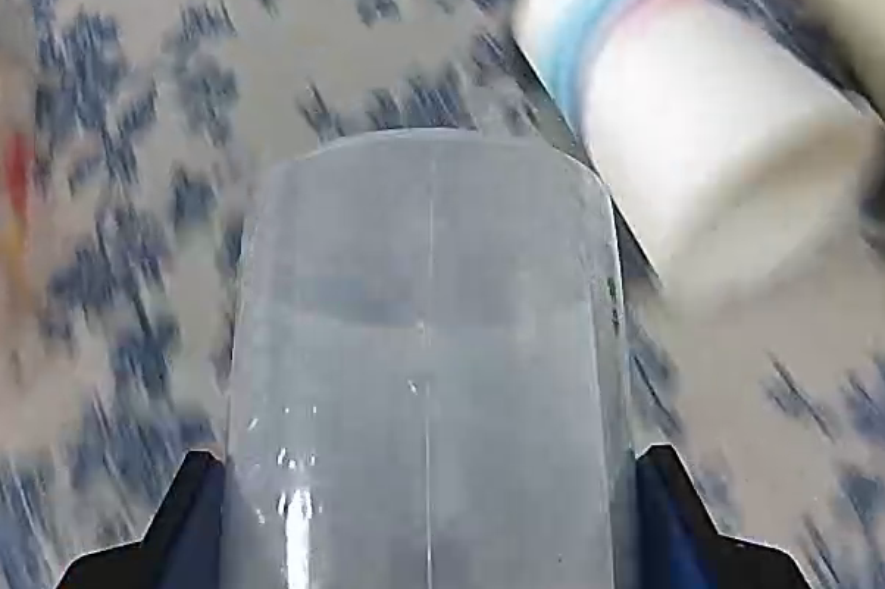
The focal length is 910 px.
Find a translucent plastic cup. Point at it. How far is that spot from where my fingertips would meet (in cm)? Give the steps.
Where the fingertips would meet: at (432, 477), depth ~ 13.1 cm
Translucent plastic cup: at (431, 553), depth ~ 9.3 cm
Forward = object depth - fingertip depth = 9.3 - 13.1 = -3.8 cm
Right of the fingertips ~ 0.0 cm
Down from the fingertips ~ -0.2 cm
Total distance = sqrt(forward**2 + right**2 + down**2) = sqrt((-3.8)**2 + 0.0**2 + (-0.2)**2) = 3.8 cm
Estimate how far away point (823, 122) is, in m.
0.186
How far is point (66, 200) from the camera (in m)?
0.240
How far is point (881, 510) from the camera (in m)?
0.208
